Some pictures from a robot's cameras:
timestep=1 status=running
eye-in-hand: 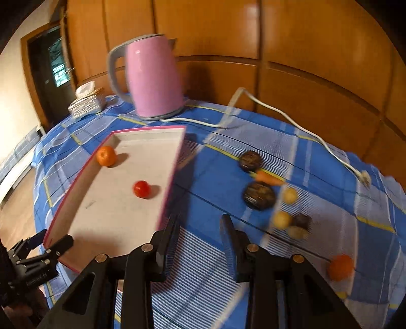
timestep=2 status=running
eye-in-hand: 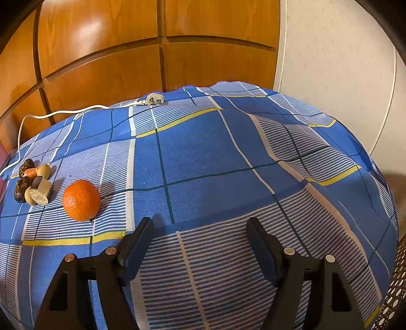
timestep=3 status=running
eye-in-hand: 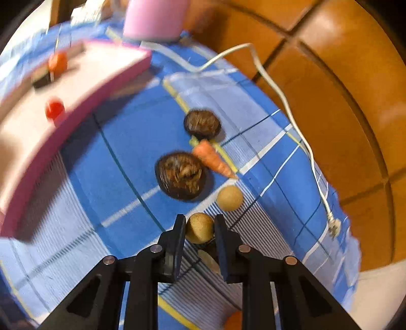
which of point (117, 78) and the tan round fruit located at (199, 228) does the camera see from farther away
point (117, 78)
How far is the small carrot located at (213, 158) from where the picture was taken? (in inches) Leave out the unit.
6.3
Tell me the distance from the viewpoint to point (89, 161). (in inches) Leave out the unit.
4.8
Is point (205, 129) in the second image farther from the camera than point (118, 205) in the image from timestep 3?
yes
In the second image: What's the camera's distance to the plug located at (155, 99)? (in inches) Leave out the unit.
11.1
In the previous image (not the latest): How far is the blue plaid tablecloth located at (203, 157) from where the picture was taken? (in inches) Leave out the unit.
7.1
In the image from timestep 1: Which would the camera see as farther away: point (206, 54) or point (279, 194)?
point (206, 54)
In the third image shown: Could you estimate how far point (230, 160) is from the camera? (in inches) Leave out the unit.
7.3
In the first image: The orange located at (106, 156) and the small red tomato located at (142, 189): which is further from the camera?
orange
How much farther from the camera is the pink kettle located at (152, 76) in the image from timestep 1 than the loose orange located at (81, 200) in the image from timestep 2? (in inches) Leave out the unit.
8.3
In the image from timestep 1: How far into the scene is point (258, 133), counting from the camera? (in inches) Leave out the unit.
13.3
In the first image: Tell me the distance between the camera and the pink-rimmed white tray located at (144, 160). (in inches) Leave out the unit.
11.1
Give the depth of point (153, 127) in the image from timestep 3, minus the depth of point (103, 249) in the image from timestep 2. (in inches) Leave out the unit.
2.5
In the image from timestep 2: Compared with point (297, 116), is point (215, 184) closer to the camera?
yes
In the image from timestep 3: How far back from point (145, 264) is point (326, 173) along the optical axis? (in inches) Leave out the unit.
9.0
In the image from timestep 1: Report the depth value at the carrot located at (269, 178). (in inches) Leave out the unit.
9.1
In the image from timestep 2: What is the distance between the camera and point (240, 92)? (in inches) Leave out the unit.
14.8
